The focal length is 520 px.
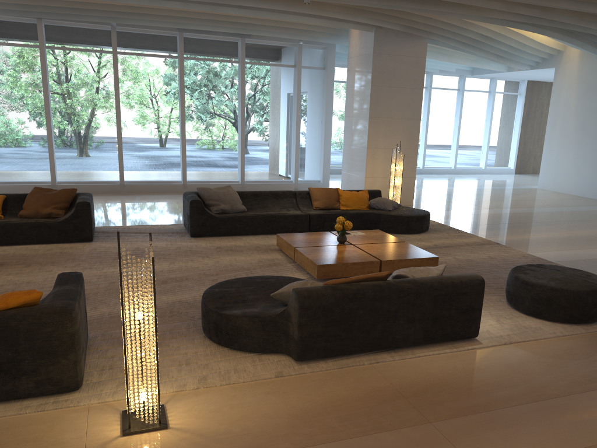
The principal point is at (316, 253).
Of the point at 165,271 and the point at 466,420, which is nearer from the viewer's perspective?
the point at 466,420

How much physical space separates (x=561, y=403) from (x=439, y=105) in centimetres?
1655

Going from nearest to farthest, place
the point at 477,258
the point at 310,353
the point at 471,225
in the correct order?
1. the point at 310,353
2. the point at 477,258
3. the point at 471,225

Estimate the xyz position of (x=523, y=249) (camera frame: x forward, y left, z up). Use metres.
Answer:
(7.88, -3.15, 0.06)

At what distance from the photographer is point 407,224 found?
8482 millimetres

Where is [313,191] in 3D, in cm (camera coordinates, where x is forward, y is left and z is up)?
(885, 5, 106)

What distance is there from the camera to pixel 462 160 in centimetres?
1950

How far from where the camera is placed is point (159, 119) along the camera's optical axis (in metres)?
11.8

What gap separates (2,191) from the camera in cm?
1083

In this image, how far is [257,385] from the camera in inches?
142

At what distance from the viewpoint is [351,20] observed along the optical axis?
358 inches

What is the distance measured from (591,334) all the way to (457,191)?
1001 cm

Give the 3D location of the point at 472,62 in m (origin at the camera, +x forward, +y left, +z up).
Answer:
(15.41, -4.65, 5.71)

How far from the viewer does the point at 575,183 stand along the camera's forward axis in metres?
14.6

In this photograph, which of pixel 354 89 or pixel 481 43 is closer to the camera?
pixel 354 89

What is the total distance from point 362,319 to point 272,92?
973 cm

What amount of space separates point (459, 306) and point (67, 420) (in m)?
2.98

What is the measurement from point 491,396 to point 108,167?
10417 mm

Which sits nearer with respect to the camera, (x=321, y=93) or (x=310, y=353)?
(x=310, y=353)

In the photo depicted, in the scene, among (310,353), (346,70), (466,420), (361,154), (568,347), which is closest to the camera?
(466,420)

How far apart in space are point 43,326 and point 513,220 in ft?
29.9

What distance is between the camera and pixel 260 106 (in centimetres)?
1250

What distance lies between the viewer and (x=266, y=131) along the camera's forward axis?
12708 mm
